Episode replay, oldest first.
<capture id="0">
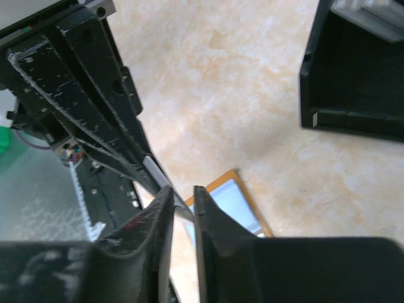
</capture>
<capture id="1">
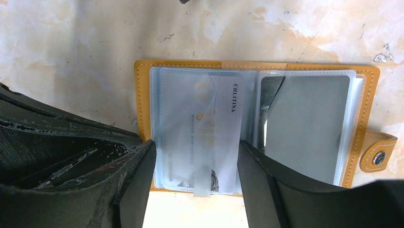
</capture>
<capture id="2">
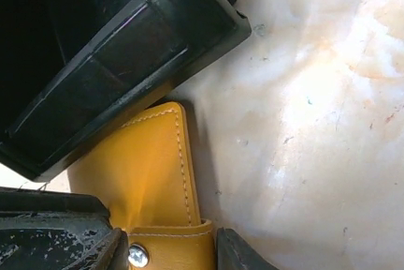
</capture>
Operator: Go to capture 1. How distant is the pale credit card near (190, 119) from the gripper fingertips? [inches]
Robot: ~0.8 inches
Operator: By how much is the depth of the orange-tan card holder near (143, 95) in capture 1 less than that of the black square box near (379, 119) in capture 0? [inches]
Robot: 3.7 inches
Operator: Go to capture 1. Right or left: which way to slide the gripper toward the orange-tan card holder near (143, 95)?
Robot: Left
